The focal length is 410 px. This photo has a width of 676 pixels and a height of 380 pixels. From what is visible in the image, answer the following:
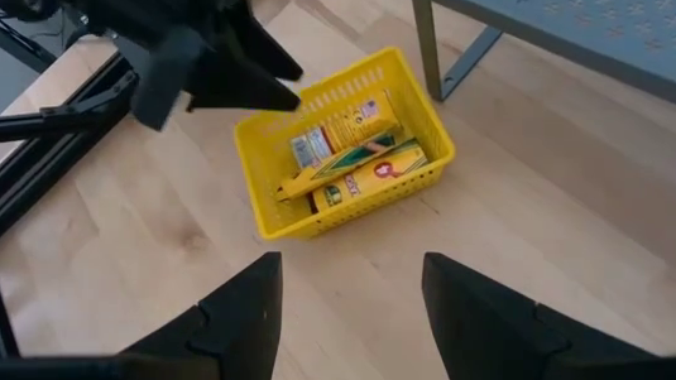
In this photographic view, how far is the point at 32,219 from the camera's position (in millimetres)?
470

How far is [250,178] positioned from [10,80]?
86.74 inches

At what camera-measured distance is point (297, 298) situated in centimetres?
33.9

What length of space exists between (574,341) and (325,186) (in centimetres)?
29.0

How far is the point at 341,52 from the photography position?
0.42 m

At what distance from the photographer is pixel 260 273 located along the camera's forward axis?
88 millimetres

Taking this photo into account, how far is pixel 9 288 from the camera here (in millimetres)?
441

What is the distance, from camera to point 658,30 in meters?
0.20

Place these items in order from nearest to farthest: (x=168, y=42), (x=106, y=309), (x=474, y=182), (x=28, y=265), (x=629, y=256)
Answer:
(x=168, y=42)
(x=629, y=256)
(x=474, y=182)
(x=106, y=309)
(x=28, y=265)

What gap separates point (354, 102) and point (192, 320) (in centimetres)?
31.3

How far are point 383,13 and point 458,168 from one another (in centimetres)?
19.0

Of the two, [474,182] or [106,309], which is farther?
[106,309]

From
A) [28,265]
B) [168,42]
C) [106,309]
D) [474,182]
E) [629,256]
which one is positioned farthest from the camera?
[28,265]

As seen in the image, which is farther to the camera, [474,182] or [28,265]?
[28,265]

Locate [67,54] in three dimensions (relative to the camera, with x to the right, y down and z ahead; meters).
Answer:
(-0.382, -0.191, 0.561)

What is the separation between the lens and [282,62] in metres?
0.28

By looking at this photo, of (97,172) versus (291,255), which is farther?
(97,172)

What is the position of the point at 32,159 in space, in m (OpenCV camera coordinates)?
(-0.373, -0.037, 0.480)

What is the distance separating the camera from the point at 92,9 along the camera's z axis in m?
0.20

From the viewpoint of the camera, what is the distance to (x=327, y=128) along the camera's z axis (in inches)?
14.21

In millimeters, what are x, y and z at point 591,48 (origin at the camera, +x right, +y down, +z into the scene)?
(120, -67, 201)

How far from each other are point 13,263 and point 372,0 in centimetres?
50.1

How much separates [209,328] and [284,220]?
0.896 feet
